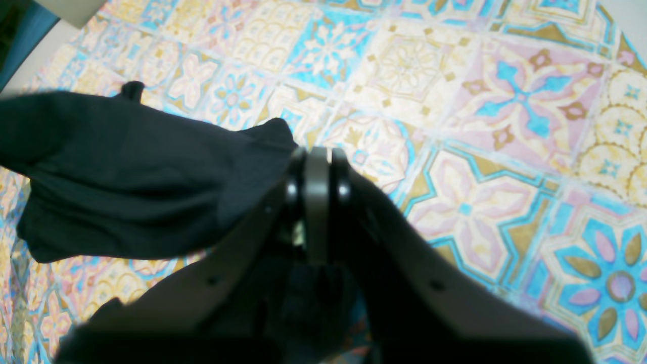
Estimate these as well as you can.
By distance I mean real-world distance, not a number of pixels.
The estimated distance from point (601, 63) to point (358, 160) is 175 mm.
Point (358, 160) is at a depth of 232 mm.
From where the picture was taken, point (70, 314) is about 320 mm away.
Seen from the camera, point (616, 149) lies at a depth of 166 mm.
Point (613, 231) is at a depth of 156 mm.
